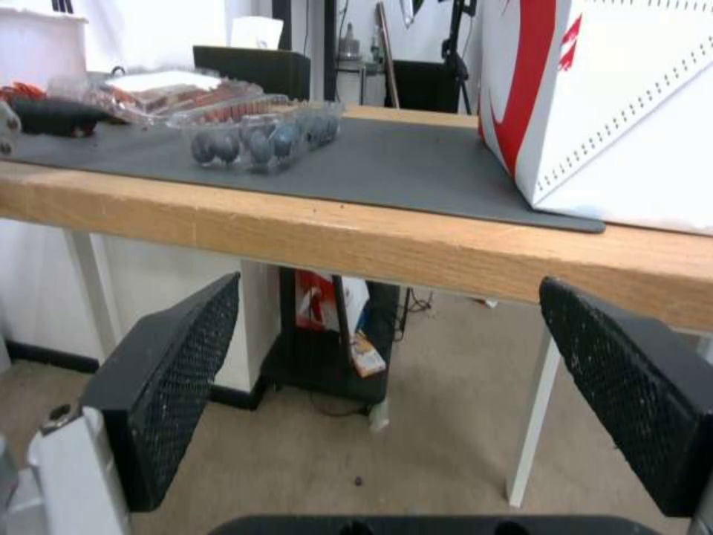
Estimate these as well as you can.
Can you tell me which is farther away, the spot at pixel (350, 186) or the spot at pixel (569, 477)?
I'd go with the spot at pixel (569, 477).
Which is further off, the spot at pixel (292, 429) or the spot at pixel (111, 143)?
The spot at pixel (292, 429) is the more distant one.
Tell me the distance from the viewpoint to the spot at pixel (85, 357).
I'd estimate 130.4 centimetres.
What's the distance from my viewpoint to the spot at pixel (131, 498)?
Its depth is about 7.2 centimetres.
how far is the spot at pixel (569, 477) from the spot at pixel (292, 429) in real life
Straight line: 83.9 centimetres.
